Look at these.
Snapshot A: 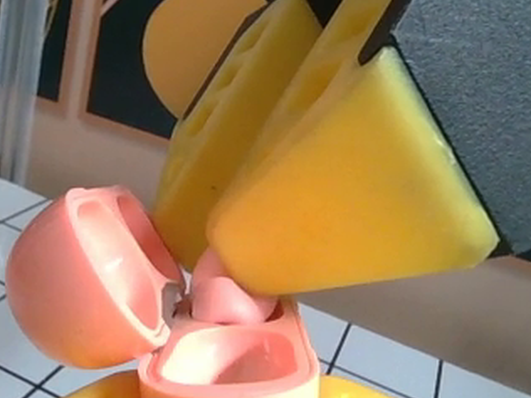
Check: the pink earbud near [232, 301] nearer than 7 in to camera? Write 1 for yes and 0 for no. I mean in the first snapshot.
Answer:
1
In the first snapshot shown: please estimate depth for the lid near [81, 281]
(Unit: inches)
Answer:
2.8 in
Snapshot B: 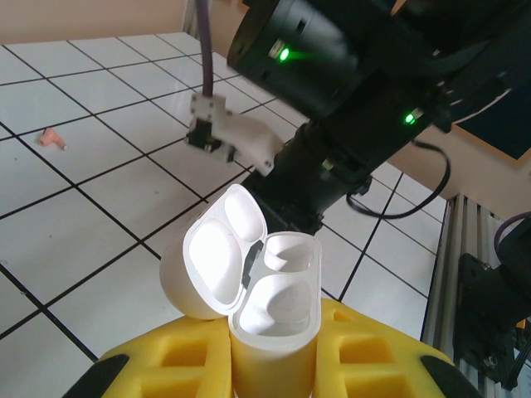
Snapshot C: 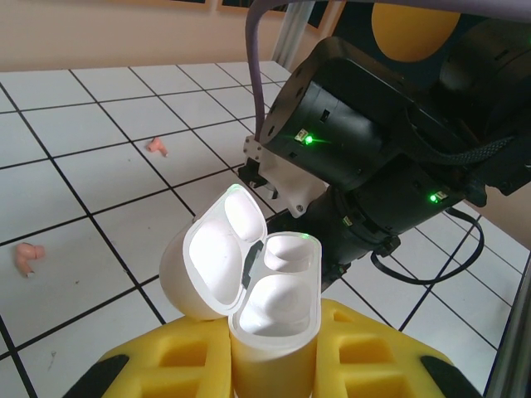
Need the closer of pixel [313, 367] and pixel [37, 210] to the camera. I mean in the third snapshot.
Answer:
pixel [313, 367]
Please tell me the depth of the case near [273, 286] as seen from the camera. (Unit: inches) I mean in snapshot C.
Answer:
3.4 in
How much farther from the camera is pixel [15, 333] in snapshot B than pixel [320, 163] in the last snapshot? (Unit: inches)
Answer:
2.3 in
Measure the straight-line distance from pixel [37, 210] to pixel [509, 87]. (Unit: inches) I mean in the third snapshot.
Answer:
15.3 in
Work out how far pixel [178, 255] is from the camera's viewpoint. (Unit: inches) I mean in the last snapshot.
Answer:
2.8 in
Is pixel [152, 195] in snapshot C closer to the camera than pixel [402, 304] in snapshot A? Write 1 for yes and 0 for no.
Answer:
1
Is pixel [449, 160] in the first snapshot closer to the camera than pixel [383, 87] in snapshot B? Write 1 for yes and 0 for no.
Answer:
1
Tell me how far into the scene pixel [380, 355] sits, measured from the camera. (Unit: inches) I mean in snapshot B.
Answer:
2.6 in
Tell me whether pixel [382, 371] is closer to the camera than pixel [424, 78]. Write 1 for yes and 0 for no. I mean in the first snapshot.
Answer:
0
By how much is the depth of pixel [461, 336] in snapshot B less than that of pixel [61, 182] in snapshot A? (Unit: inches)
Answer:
19.7 in
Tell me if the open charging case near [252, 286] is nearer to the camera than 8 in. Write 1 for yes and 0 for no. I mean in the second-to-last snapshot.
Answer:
1
